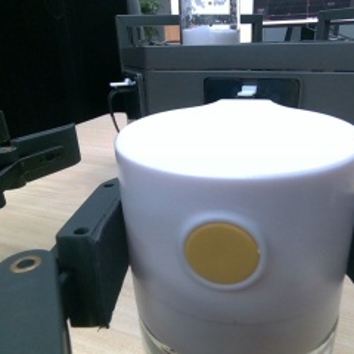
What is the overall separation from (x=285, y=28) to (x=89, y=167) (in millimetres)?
1941

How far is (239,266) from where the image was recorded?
0.06 meters

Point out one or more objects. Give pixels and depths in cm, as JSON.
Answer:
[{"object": "white bottle", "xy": [241, 221], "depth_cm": 5.9}]

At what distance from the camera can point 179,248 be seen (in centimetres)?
6.5

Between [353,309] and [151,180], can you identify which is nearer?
[151,180]

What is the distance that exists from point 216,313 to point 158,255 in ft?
0.06

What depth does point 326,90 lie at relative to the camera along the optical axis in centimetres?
22.0

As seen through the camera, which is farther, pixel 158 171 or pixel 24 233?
pixel 24 233

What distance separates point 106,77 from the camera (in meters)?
1.64

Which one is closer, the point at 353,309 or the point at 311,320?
the point at 311,320

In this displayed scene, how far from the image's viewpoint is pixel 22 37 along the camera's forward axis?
1.53 meters

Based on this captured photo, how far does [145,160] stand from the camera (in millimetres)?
65

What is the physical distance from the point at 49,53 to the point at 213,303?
70.63 inches

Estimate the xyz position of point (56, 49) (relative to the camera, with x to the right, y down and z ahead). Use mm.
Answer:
(-584, -625, 1615)

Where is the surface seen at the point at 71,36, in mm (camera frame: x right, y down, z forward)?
(-487, -656, 1530)

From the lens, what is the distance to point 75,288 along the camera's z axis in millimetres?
73

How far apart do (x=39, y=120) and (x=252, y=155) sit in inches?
68.93

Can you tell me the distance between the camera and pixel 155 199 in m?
0.07
